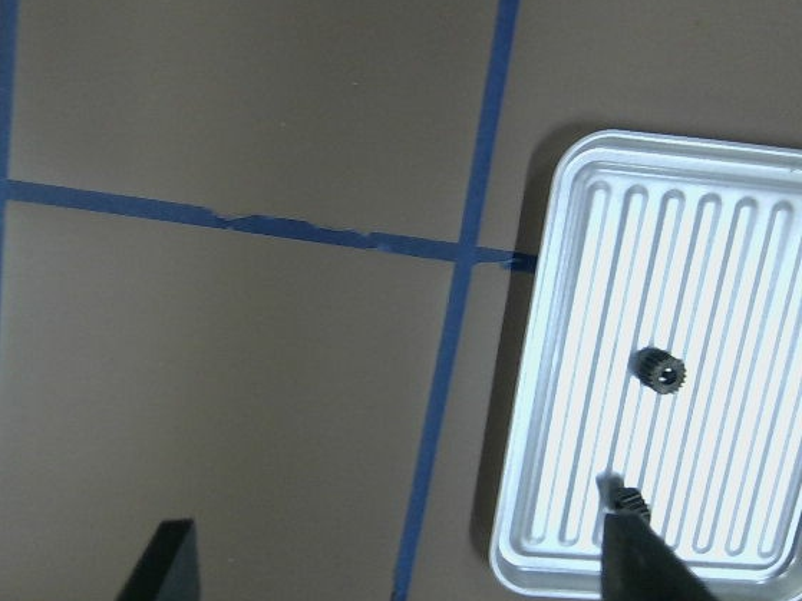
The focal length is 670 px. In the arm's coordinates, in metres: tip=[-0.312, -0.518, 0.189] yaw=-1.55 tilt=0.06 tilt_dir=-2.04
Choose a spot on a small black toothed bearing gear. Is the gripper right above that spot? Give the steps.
Small black toothed bearing gear: at (660, 370)
Going straight down, the gripper lands at: (349, 348)
Offset right in the picture ≈ 0.164 m
Offset up in the picture ≈ -0.014 m
Picture right, in the arm's axes = (cos(yaw), sin(yaw)) = (cos(-1.55), sin(-1.55)) = (0.021, -1.000)
Picture up, in the arm's axes = (-sin(yaw), cos(yaw)) = (1.000, 0.021)
Move = offset right × picture right + offset up × picture up = 0.164 × (0.021, -1.000) + (-0.014) × (1.000, 0.021) = (-0.011, -0.164) m
New position = tip + move = (-0.312, -0.518) + (-0.011, -0.164) = (-0.323, -0.682) m
Distance to move = √((-0.011)² + (-0.164)²) = 0.164 m
Lined up (within 0.02 m)? 0.164 ≥ 0.02, so no
